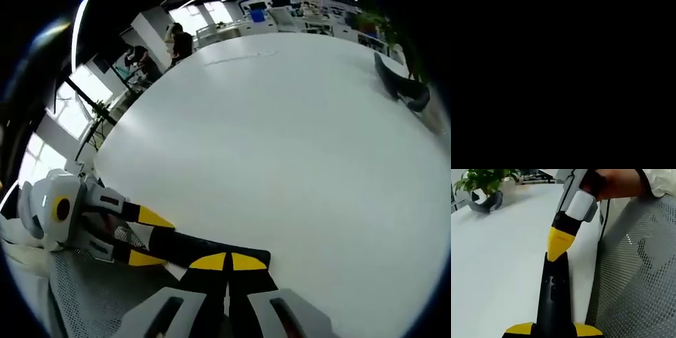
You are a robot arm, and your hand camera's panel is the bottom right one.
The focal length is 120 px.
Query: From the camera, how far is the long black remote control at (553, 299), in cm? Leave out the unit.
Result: 13
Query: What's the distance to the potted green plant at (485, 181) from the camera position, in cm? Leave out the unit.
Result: 41
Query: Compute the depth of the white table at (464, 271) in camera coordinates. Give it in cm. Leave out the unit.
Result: 18
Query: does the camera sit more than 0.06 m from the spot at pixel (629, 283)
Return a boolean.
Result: True
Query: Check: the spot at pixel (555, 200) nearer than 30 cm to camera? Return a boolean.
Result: False
